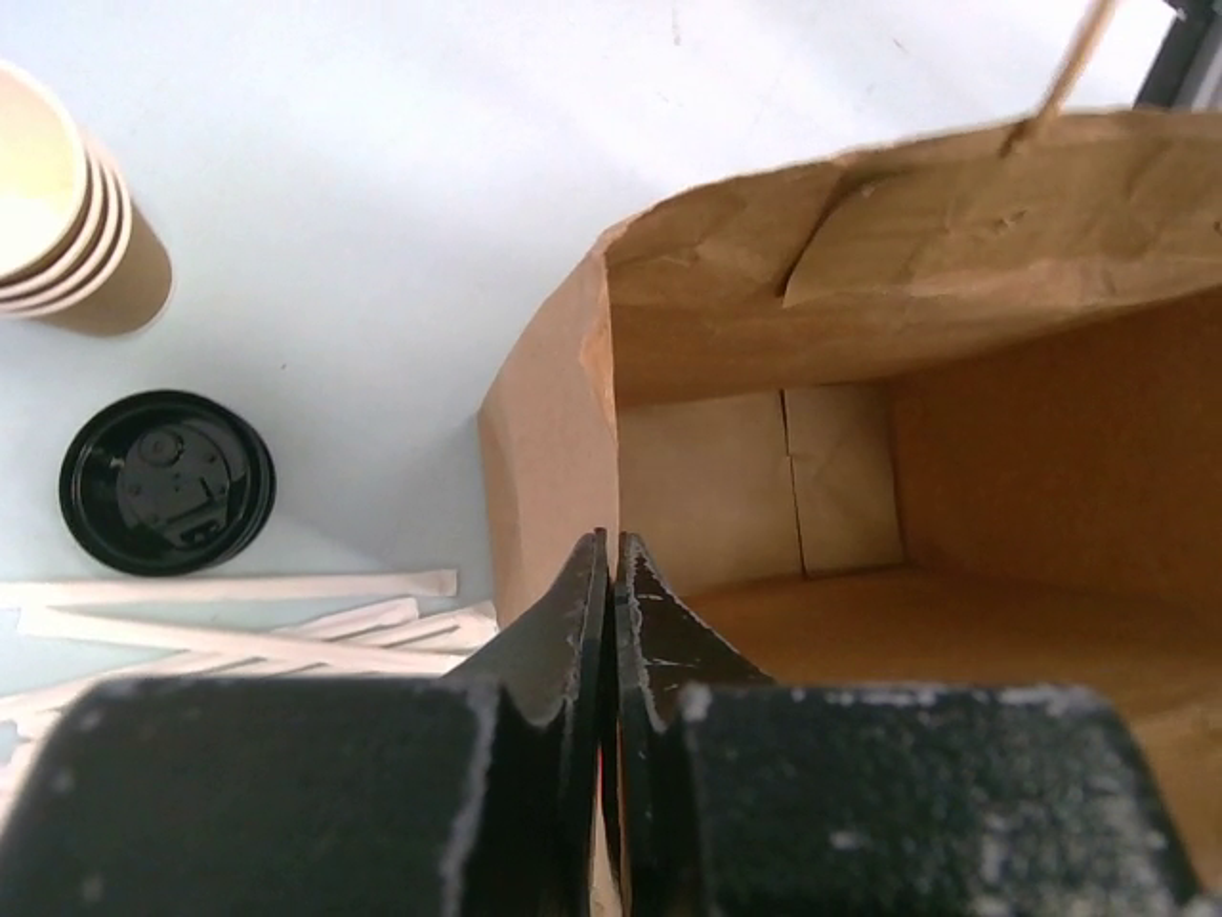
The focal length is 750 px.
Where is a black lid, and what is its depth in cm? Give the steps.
Pixel: (167, 478)
Edges: (167, 392), (167, 575)
Apparent span = 575 - 392 = 183 px
Actual span ≈ 8.9 cm
Distance = focal length × actual span / apparent span = 750 × 8.9 / 183 = 36.5 cm
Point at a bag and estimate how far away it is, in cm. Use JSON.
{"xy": [892, 392], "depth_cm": 44.2}
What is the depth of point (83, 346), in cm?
38.6
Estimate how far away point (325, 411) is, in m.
0.41
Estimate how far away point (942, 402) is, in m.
0.40
